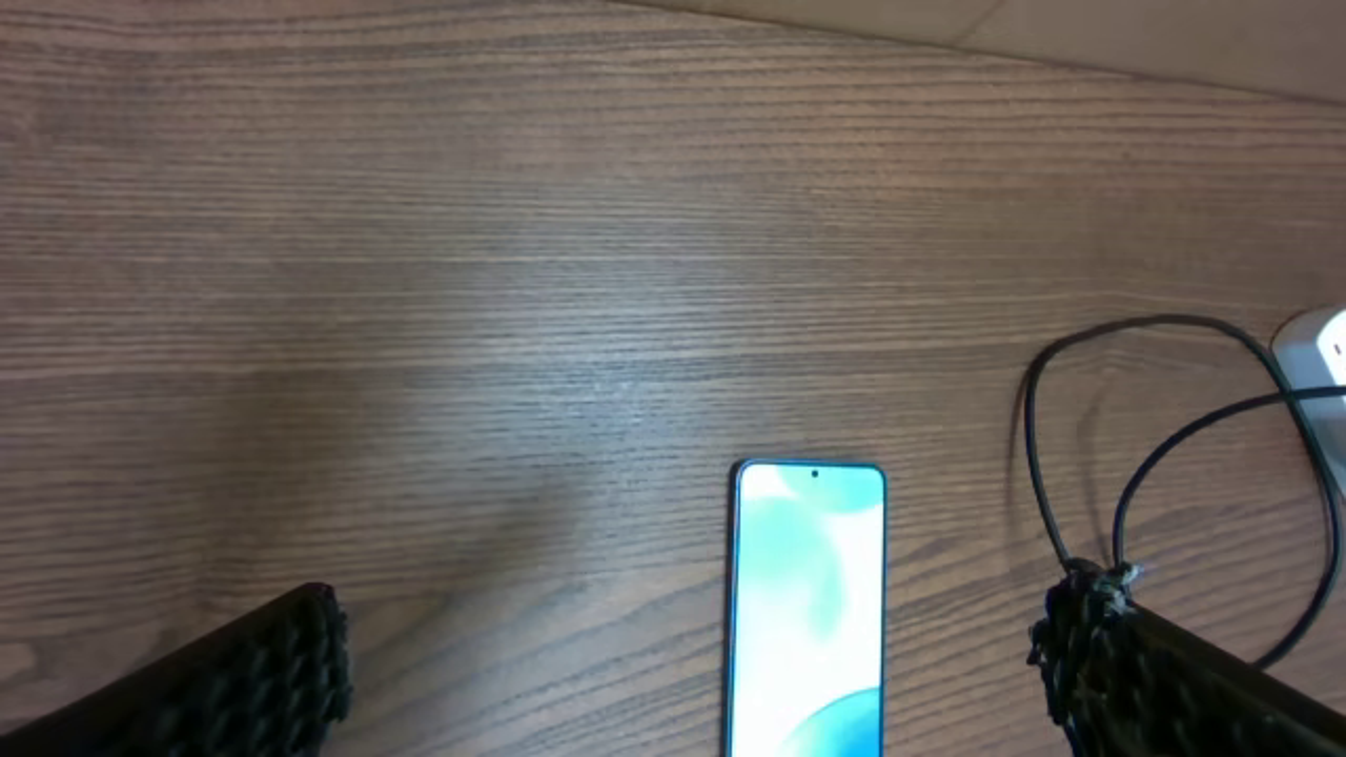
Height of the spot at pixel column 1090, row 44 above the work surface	0.7 in.
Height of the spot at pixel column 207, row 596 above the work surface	0.0 in.
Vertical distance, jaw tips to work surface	7.7 in.
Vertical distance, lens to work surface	11.4 in.
